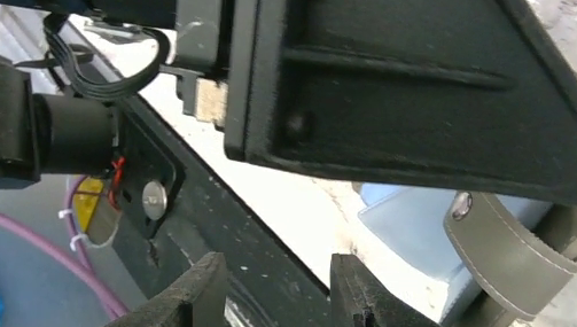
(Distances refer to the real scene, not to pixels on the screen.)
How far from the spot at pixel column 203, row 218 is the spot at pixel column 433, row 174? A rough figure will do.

27 centimeters

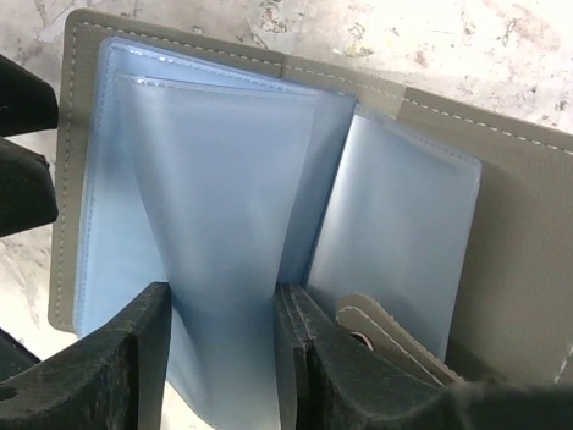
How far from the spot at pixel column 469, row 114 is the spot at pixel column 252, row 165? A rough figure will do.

5 centimeters

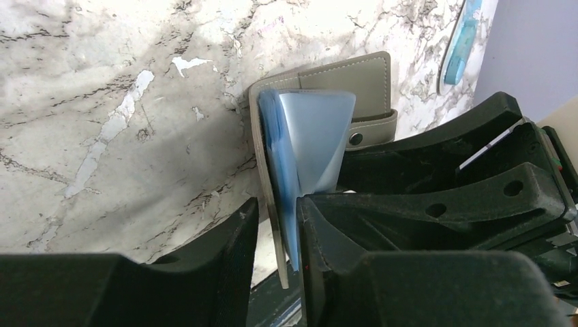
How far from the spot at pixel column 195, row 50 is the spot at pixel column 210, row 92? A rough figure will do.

2 centimeters

